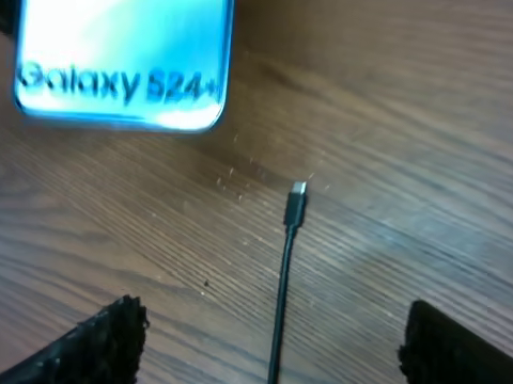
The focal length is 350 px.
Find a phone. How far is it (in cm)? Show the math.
Pixel: (124, 59)
Opposite edges: (15, 66), (228, 66)
Size in pixels = 228 - 15 = 213 px
Actual size ~ 7.2 cm
Depth = focal length * actual size / size in pixels = 350 * 7.2 / 213 = 11.8 cm
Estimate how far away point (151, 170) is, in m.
0.247
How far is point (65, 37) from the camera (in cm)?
11.6
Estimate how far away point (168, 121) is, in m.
0.116
